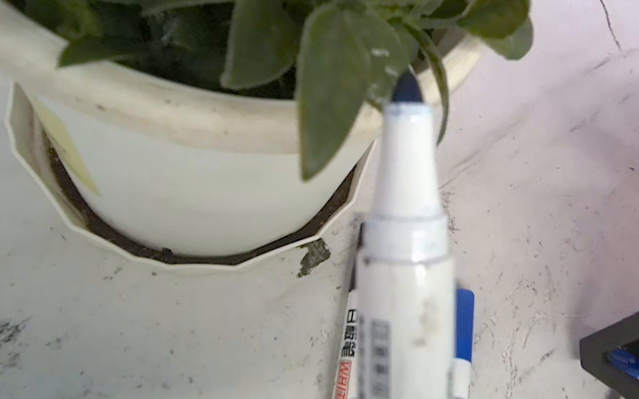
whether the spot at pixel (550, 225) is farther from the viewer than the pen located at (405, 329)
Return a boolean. True
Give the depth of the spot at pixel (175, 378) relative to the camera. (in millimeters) Depth: 217 mm.
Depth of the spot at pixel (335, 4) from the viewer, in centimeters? Around 7.5 cm.
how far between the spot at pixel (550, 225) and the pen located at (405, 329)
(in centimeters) They're about 27.0 cm apart.
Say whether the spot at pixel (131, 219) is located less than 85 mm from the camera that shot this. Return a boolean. False
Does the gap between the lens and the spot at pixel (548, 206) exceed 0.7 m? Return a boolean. False
